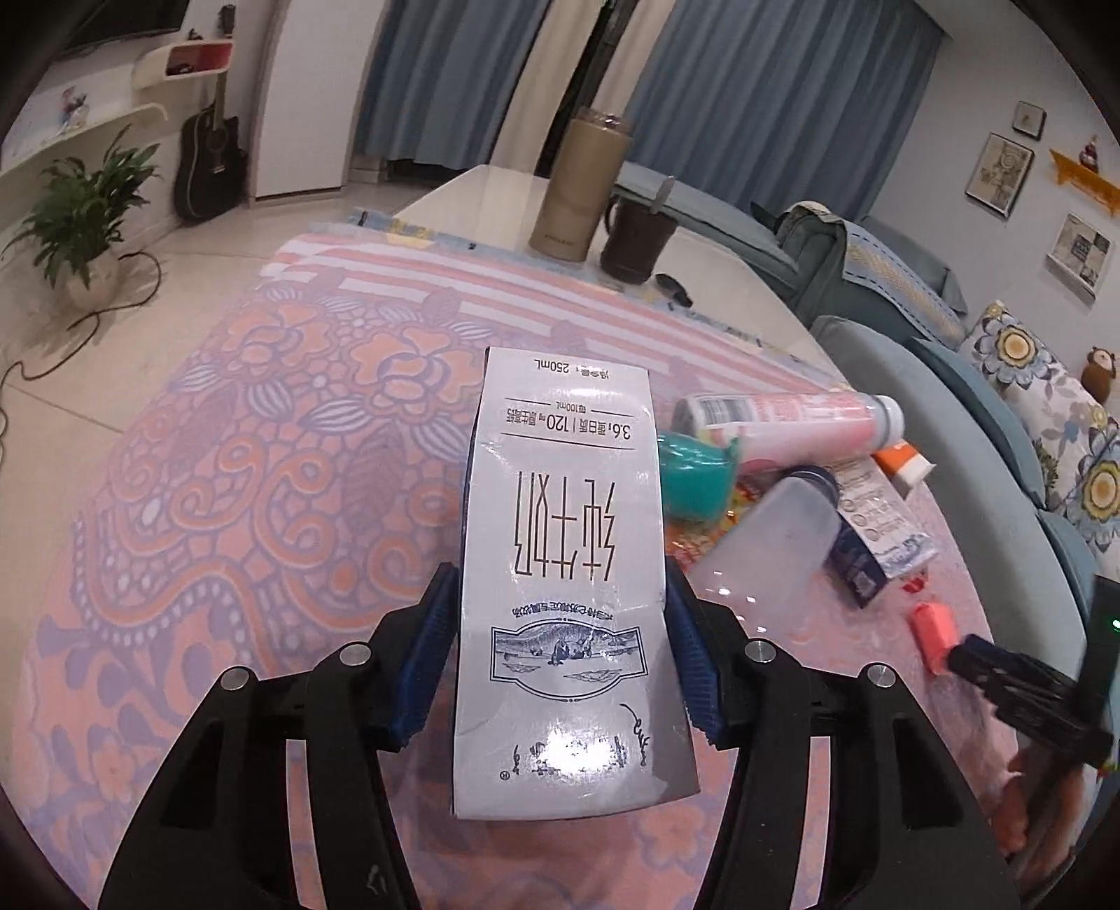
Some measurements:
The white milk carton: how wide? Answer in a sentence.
The width of the white milk carton is 5.4 centimeters.
